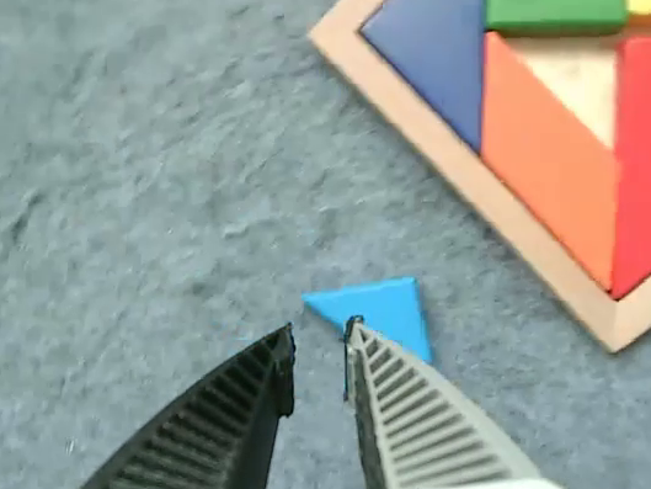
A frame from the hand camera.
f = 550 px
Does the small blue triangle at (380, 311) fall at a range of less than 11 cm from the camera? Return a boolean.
false
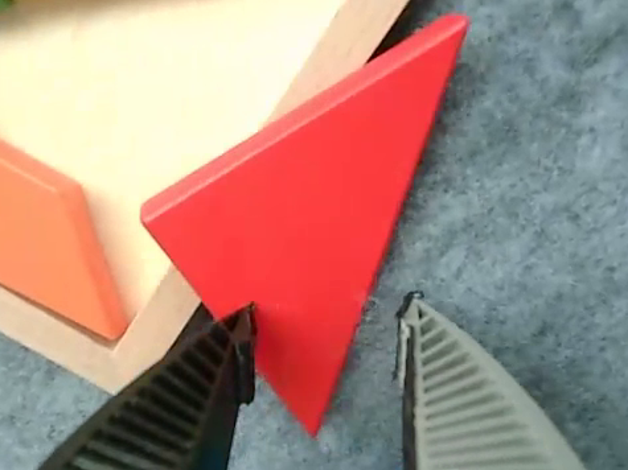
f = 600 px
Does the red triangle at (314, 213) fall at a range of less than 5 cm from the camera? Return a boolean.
false
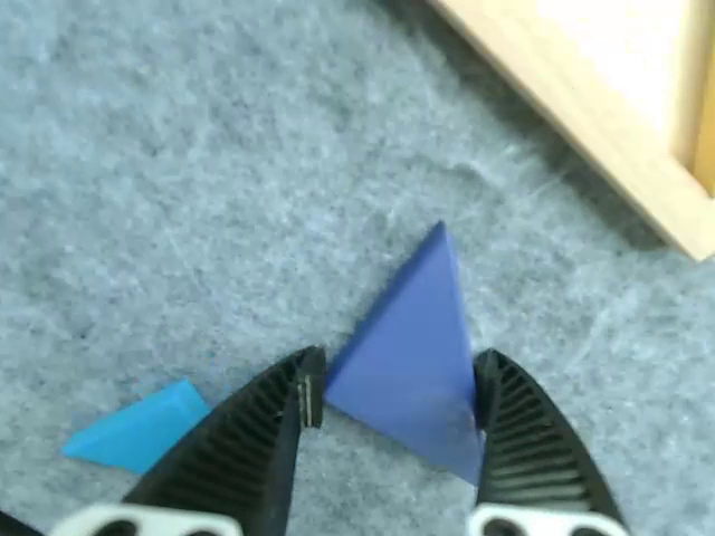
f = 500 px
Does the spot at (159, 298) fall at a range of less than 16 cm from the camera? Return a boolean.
true
